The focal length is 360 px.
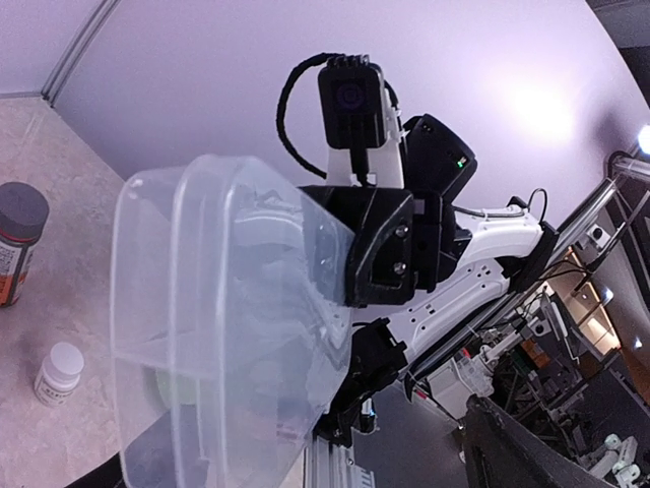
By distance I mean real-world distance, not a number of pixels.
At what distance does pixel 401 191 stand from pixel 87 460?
30.8 cm

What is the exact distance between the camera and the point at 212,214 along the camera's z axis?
0.145ft

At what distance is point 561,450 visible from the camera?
89.50 inches

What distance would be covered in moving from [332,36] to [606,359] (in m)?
3.743

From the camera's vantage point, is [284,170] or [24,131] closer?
[24,131]

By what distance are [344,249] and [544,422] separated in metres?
3.652

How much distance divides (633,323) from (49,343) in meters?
6.332

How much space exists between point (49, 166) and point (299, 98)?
16.76 inches

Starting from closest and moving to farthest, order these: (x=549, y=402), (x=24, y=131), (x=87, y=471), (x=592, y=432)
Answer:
1. (x=87, y=471)
2. (x=24, y=131)
3. (x=592, y=432)
4. (x=549, y=402)

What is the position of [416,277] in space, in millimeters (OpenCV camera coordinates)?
(55, 20, 214)

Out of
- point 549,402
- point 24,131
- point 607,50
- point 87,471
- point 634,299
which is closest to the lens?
point 87,471

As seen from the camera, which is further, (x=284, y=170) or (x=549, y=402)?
(x=549, y=402)

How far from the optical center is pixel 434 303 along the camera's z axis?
483 millimetres

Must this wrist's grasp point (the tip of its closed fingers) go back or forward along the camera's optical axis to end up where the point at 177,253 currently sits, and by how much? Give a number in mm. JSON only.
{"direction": "back", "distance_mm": 51}

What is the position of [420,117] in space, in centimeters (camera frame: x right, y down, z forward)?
(7.7, -10.4, 27.4)

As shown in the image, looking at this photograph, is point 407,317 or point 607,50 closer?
point 407,317

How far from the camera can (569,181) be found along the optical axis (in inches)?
25.56

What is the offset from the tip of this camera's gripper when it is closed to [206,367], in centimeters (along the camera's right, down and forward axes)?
(-1.7, -3.5, -5.1)

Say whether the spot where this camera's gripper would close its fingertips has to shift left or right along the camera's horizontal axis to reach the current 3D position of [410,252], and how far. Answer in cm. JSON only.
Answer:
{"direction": "right", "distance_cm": 4.9}

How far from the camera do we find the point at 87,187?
456mm

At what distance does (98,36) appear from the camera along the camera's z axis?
53.1cm

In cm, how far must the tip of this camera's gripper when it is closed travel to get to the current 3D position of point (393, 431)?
59.8

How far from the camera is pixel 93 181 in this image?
477 millimetres

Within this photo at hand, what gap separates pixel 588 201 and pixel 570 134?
0.160m

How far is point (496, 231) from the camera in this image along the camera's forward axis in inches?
15.22

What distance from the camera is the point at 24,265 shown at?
0.746ft

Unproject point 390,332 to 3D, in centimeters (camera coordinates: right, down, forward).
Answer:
(8.9, 12.2, 48.4)
